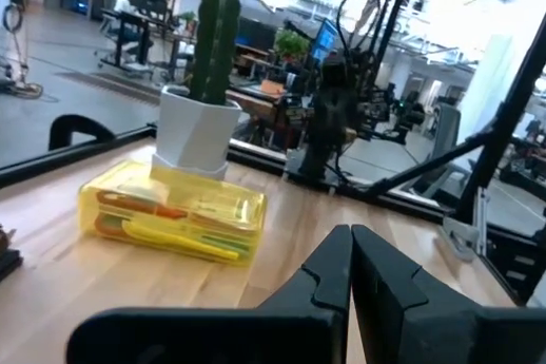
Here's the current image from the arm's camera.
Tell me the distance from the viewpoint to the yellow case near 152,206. 15.0 inches, roughly.
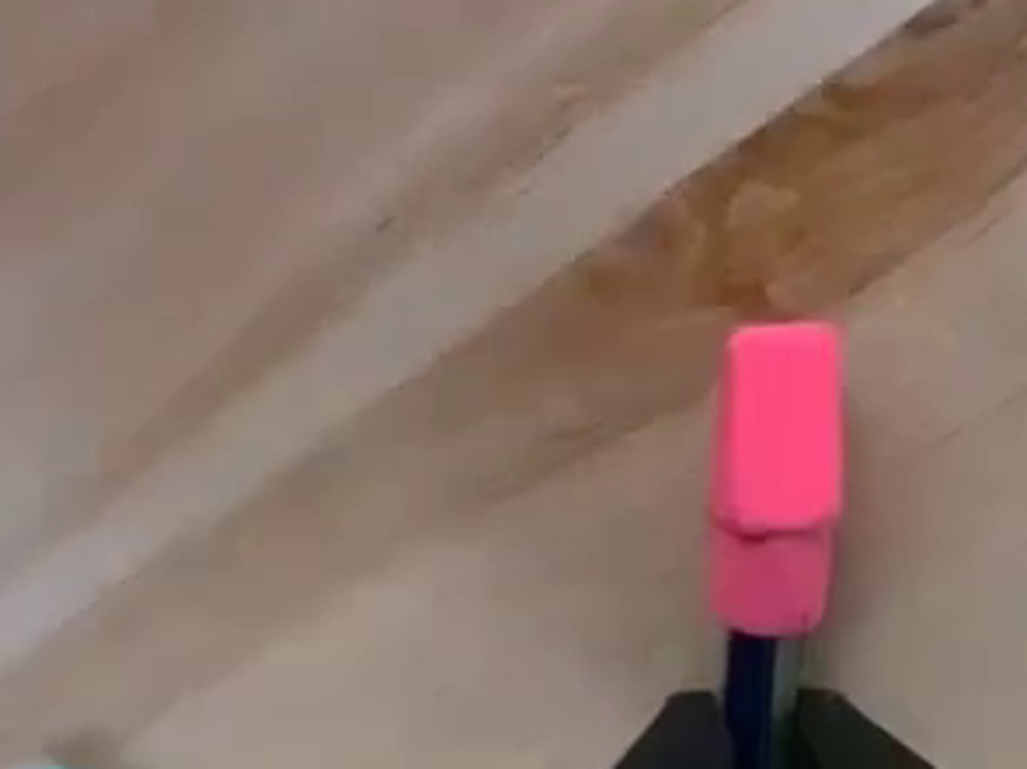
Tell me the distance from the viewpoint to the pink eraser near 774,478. 3.6 inches, roughly.
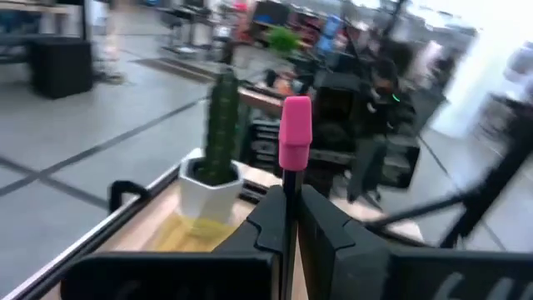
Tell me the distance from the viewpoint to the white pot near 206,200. 21.1 inches, roughly.
